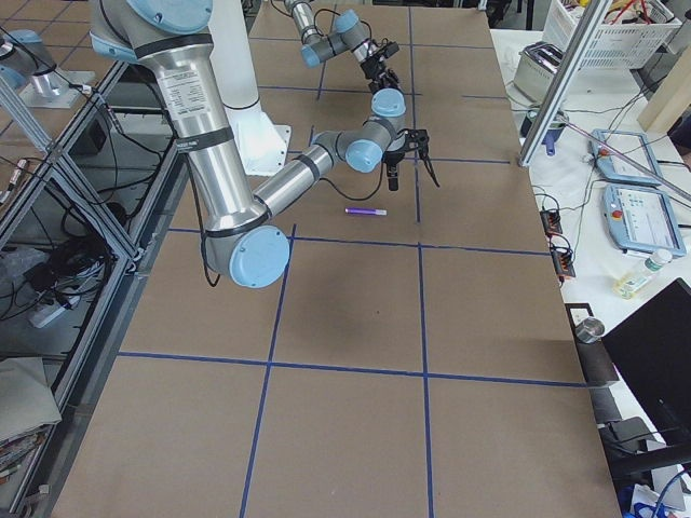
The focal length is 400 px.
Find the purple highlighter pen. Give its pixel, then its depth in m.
(349, 209), 1.315 m
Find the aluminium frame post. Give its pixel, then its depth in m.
(565, 86), 1.169 m
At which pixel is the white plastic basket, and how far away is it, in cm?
(632, 35), 185.5 cm
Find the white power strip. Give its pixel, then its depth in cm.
(50, 313), 188.2 cm
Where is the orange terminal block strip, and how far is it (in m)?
(561, 258), 1.295 m
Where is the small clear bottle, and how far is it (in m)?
(628, 283), 1.207 m
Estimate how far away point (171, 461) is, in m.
0.90
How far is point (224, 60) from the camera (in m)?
1.15
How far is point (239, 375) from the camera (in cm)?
100.6
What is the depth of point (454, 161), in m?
1.46
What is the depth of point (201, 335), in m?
1.07
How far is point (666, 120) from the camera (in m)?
1.68
